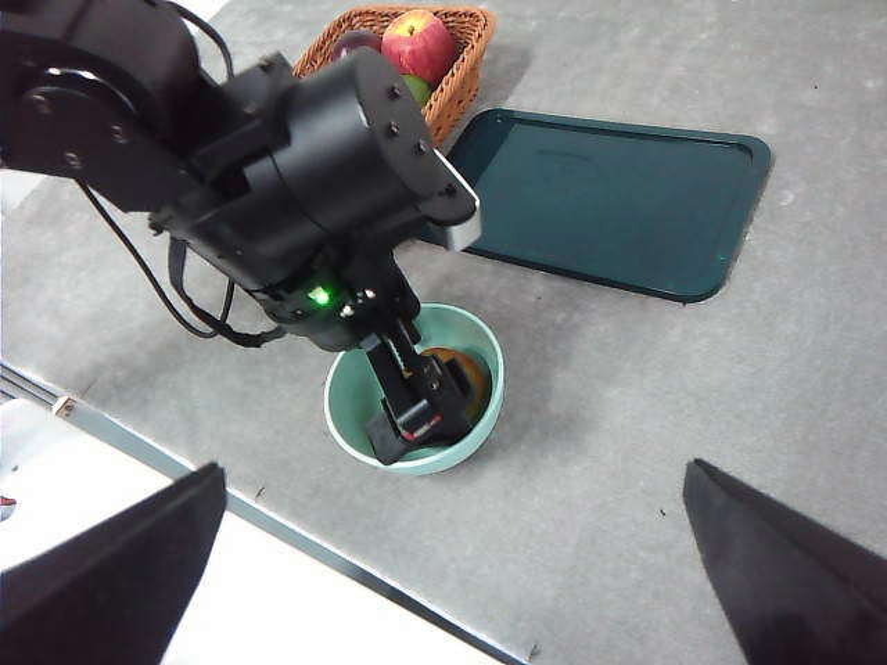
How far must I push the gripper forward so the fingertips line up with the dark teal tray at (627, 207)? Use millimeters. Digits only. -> 394
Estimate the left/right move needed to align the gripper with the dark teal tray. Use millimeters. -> right by 137
